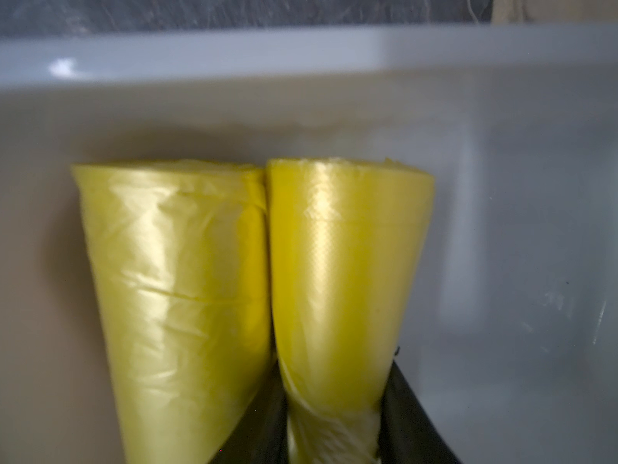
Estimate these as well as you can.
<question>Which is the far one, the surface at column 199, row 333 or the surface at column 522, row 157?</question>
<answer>surface at column 522, row 157</answer>
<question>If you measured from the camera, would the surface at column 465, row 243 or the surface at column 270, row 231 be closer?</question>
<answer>surface at column 270, row 231</answer>
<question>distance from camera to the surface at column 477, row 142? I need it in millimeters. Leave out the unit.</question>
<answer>100</answer>
